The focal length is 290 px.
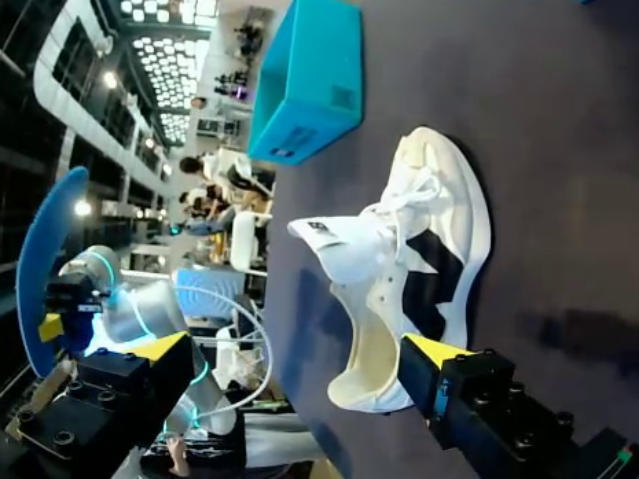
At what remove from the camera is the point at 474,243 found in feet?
0.76

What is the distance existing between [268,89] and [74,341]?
0.79 metres

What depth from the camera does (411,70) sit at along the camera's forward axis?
348mm

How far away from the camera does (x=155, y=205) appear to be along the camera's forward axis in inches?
273.89

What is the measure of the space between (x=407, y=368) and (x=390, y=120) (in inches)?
14.98

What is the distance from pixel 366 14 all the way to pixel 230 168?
2336 mm

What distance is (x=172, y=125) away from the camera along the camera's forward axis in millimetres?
6759

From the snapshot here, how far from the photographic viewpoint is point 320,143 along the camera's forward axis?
1.958 feet

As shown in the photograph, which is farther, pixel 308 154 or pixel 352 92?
pixel 308 154

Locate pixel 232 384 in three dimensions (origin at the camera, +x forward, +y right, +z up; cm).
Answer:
(368.0, -121.7, -212.5)

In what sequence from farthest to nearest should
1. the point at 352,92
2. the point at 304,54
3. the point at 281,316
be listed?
the point at 281,316 → the point at 352,92 → the point at 304,54

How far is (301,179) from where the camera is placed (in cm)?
74.9

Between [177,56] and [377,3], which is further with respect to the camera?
[177,56]

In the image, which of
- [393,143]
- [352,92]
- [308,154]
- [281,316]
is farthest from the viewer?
[281,316]

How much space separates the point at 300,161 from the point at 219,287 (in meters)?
2.62

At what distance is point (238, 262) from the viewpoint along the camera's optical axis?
205.6cm

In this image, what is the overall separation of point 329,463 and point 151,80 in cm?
885.2

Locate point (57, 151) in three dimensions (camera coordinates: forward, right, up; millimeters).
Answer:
(3878, -5333, 1796)

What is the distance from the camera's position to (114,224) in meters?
6.16

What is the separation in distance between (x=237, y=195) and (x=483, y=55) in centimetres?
260.5

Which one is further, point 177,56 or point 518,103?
point 177,56

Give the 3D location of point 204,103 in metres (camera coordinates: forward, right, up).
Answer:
(6.274, -2.854, 3.430)

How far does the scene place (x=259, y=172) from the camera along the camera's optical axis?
102.09 inches
